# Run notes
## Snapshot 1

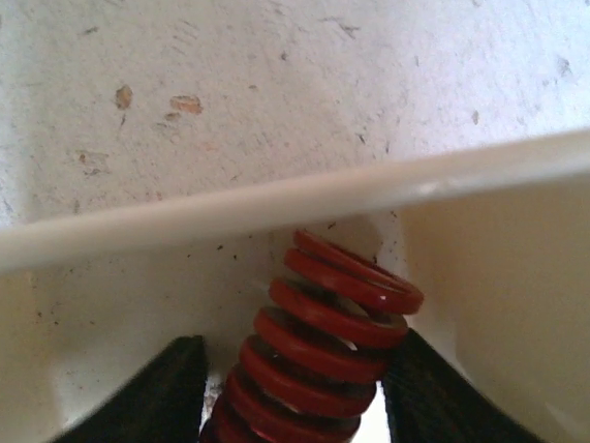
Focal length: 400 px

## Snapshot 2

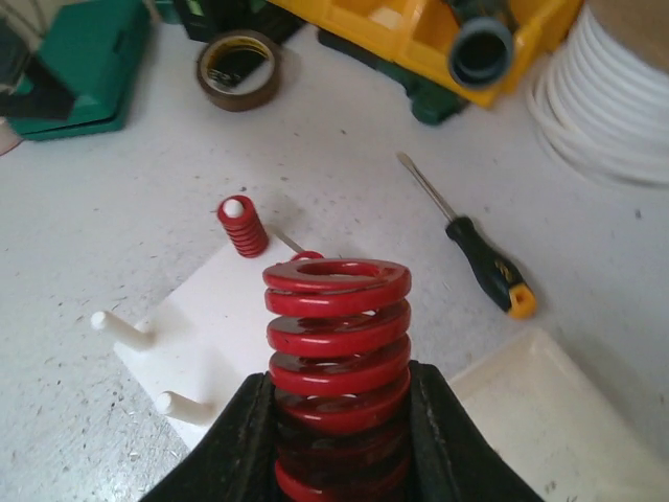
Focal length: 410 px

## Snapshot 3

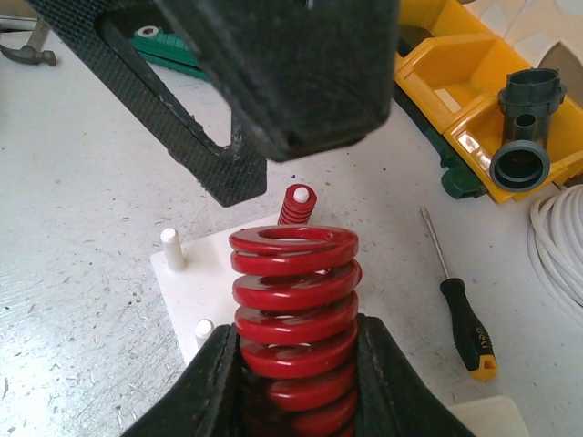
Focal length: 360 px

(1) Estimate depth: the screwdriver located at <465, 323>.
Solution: approximately 333 mm
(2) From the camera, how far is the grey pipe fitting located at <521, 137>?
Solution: approximately 393 mm
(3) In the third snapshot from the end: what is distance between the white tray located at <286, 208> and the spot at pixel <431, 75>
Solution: approximately 49 mm
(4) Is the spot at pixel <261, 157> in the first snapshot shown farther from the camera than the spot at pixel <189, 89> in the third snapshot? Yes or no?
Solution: no
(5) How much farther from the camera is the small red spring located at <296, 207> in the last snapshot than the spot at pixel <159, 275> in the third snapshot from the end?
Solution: 227 mm
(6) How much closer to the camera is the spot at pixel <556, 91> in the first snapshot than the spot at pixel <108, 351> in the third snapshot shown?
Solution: 180 mm
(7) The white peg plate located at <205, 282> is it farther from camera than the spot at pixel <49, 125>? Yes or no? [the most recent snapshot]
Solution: no
